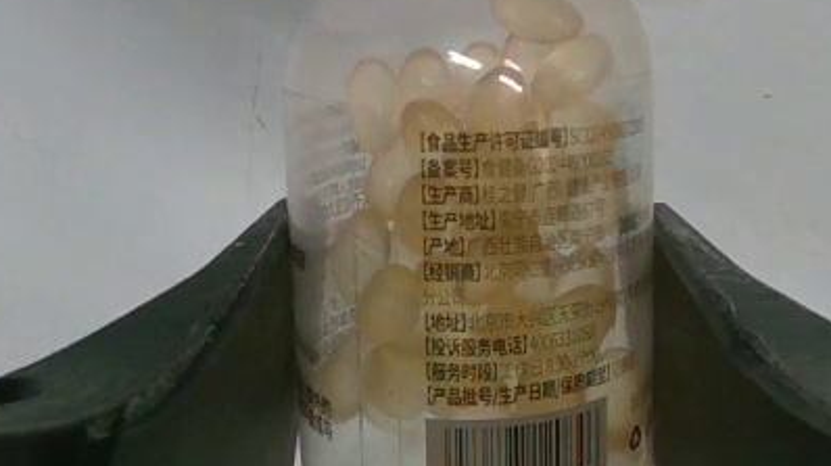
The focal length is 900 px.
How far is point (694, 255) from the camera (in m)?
0.113
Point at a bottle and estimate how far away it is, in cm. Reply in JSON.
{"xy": [466, 65], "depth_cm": 10.6}
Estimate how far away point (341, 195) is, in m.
0.111
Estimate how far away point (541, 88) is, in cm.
10.6
